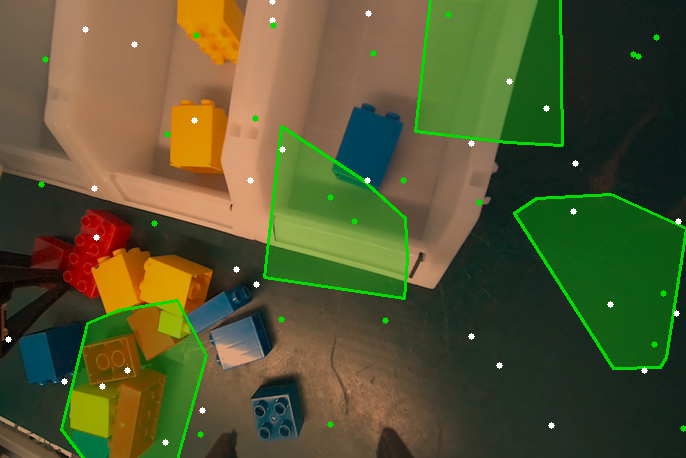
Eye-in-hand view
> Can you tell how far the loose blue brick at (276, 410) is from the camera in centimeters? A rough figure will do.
24 cm
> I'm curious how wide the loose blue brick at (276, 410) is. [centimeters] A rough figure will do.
4 cm
